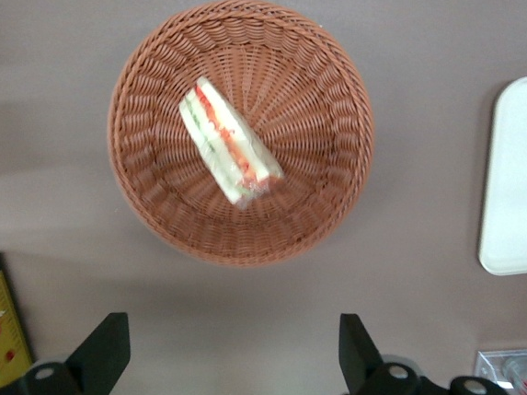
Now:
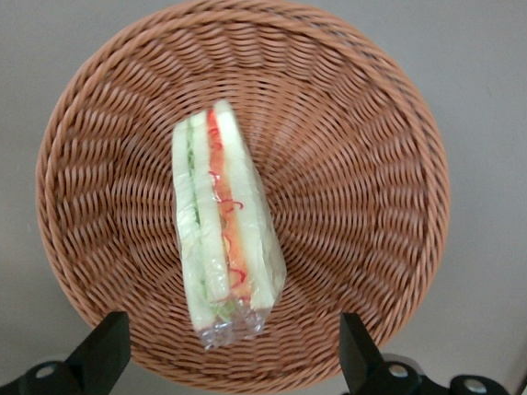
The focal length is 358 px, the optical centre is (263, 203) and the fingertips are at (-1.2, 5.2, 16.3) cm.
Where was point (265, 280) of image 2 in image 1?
[260, 163]
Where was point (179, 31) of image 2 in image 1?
[159, 46]
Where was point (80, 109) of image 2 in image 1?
[121, 117]
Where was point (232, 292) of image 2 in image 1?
[245, 176]
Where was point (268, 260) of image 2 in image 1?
[260, 155]
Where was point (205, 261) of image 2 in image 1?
[224, 166]
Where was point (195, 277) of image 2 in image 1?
[223, 176]
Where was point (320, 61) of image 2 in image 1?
[248, 27]
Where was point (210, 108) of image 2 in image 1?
[195, 85]
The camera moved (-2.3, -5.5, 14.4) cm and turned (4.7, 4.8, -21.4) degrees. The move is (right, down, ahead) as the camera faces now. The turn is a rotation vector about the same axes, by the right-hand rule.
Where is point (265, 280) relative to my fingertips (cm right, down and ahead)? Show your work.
Match in image 1: (260, 163)
Lens distortion: small
Corrected for the turn = (260, 163) rotated by (-4.7, -4.8, 21.4) degrees = (240, 188)
Disparity in y = 188 - 280 = -92 px
Pixels from centre = 188 - 203 = -15 px
Depth = (focal length · move down - pixels from centre · move ahead) / disparity = (358 · (-5.5) - (-15) · 14.4) / (-92) = (-1969 - (-216)) / (-92) = -1753 / (-92) = 19.1 cm
Right of the camera = (x - centre x) · depth / focal length = (265 - 263) · 19.1 / 358 = 0.1 cm
Down from the camera = (y - centre y) · depth / focal length = (280 - 203) · 19.1 / 358 = 4.1 cm
Offset = (right, down, depth) - fingertips = (0.1, 4.1, 19.1) - (-1.2, 5.2, 16.3) = (1.3, -1.1, 2.8) cm
Would the fingertips close on that exact spot? no
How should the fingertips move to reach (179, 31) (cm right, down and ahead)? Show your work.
Match in image 1: (159, 46)
Lens distortion: small
Corrected for the turn = (159, 46) rotated by (-4.7, -4.8, 21.4) degrees = (190, 45)
Disparity in y = 45 - 31 = 14 px
Pixels from centre = 45 - 203 = -158 px
Depth = (focal length · move down - pixels from centre · move ahead) / disparity = (358 · (-5.5) - (-158) · 14.4) / 14 = (-1969 - (-2275.2)) / 14 = 306.2 / 14 = 21.9 cm
Right of the camera = (x - centre x) · depth / focal length = (179 - 263) · 21.9 / 358 = -5.1 cm
Down from the camera = (y - centre y) · depth / focal length = (31 - 203) · 21.9 / 358 = -10.5 cm
Offset = (right, down, depth) - fingertips = (-5.1, -10.5, 21.9) - (-1.2, 5.2, 16.3) = (-3.9, -15.7, 5.6) cm
Would the fingertips close on that exact spot? no
